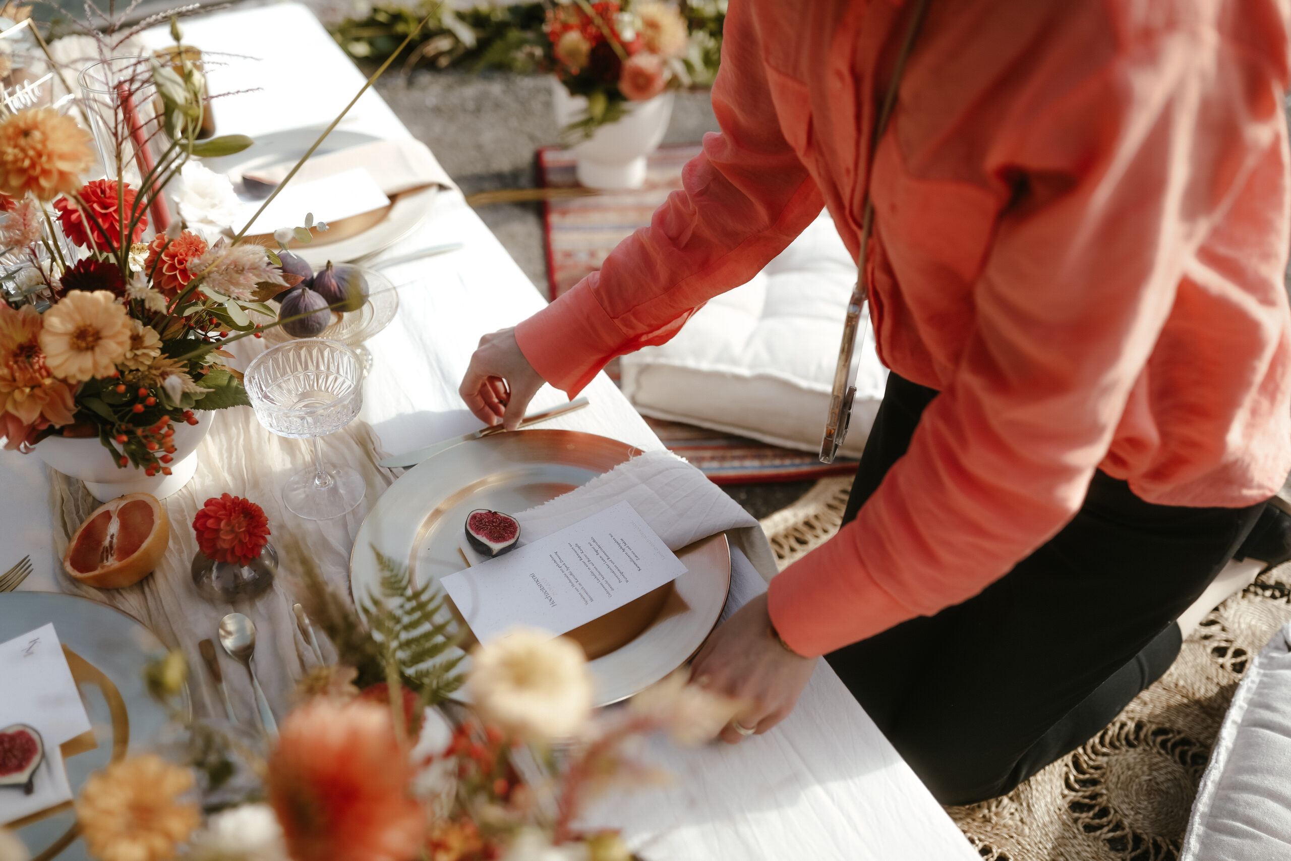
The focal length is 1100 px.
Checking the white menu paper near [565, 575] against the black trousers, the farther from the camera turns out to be the black trousers.
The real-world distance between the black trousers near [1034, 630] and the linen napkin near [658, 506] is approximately 360 mm.
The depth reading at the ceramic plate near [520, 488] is 911 mm.
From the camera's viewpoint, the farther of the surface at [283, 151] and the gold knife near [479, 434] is the surface at [283, 151].
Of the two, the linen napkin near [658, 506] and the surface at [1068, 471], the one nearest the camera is the surface at [1068, 471].
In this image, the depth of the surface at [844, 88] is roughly 693 mm.
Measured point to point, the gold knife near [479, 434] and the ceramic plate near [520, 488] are 74 mm apart.
